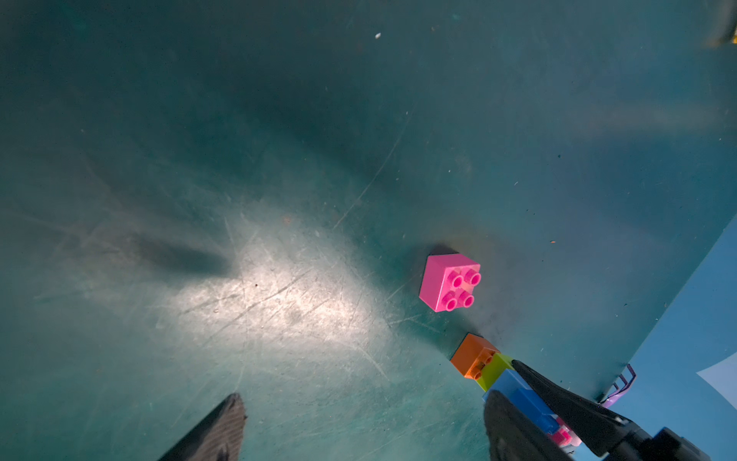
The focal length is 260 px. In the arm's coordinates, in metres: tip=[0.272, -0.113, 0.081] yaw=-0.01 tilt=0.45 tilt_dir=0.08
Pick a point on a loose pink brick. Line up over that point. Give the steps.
Loose pink brick: pixel (449, 281)
Where the gripper would land: (315, 289)
Error right in the picture ≈ 0.083 m
Error up in the picture ≈ -0.008 m, after correcting for the viewing angle (in raw pixels, the point is above the landing spot)
Picture right, in the arm's axes = (cos(yaw), sin(yaw)) = (cos(-0.01), sin(-0.01)) = (1.000, -0.010)
Picture up, in the arm's axes = (-sin(yaw), cos(yaw)) = (0.010, 1.000)
Move = error right · picture right + error up · picture up = 0.083 · (1.000, -0.010) + (-0.008) · (0.010, 1.000) = (0.083, -0.009) m
Goal = tip + move = (0.272, -0.113) + (0.083, -0.009) = (0.355, -0.122) m
Length of the move = √(0.083² + (-0.009)²) = 0.083 m
Lined up before moving (within 0.02 m)? 0.083 ≥ 0.02, so no
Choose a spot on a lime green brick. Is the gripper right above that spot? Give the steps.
Lime green brick: pixel (494, 369)
Where the gripper would land: (315, 289)
Error right in the picture ≈ 0.137 m
Error up in the picture ≈ -0.099 m
Picture right, in the arm's axes = (cos(yaw), sin(yaw)) = (cos(-0.01), sin(-0.01)) = (1.000, -0.010)
Picture up, in the arm's axes = (-sin(yaw), cos(yaw)) = (0.010, 1.000)
Move = error right · picture right + error up · picture up = 0.137 · (1.000, -0.010) + (-0.099) · (0.010, 1.000) = (0.136, -0.100) m
Goal = tip + move = (0.272, -0.113) + (0.136, -0.100) = (0.408, -0.213) m
Length of the move = √(0.136² + (-0.100)²) = 0.169 m
Lined up (within 0.02 m)? 0.169 ≥ 0.02, so no
